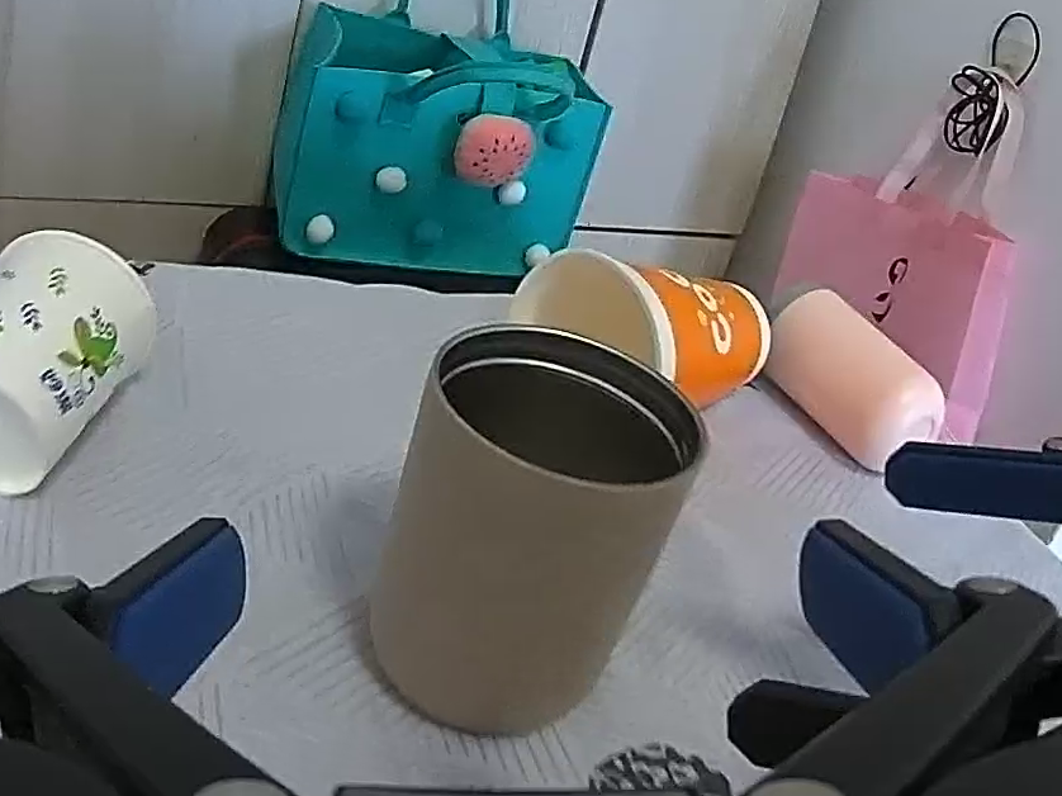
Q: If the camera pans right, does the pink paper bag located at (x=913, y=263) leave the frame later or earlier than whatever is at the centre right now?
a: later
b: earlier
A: a
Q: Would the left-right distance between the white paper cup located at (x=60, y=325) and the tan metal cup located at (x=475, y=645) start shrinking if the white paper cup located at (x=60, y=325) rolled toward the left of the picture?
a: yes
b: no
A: b
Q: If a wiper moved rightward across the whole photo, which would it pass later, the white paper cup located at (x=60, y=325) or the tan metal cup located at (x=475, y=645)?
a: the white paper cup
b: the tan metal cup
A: b
